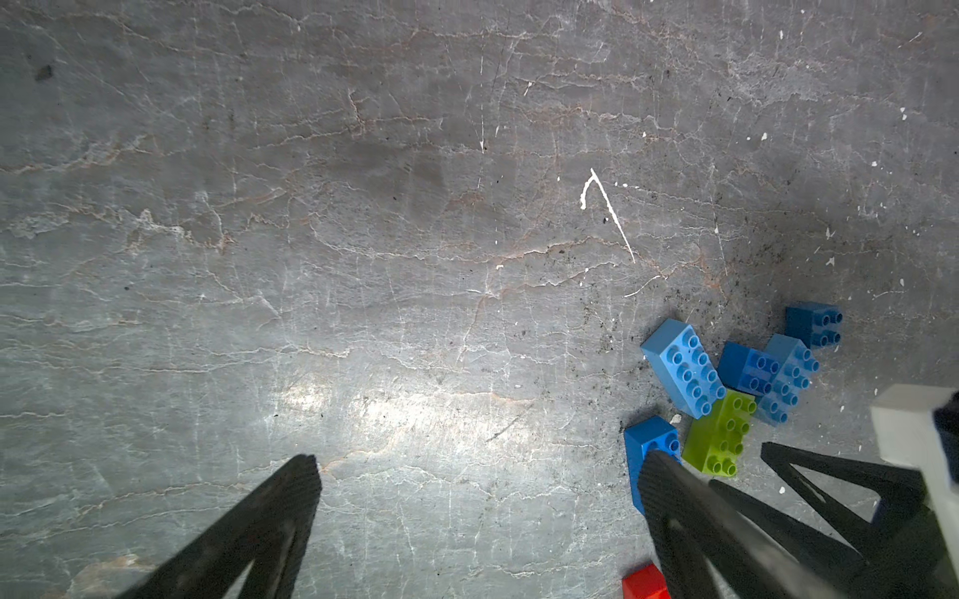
the blue square studded brick located at (x=674, y=350) width = 3.7 centimeters.
depth order the blue square studded brick located at (x=674, y=350) vs the small blue brick located at (x=814, y=319) - farther = The small blue brick.
camera-to-lime-green brick located at (x=714, y=442) distance = 25.7 centimeters.
line length the small blue brick located at (x=814, y=319) to the blue square studded brick located at (x=674, y=350) = 14.8 centimeters.
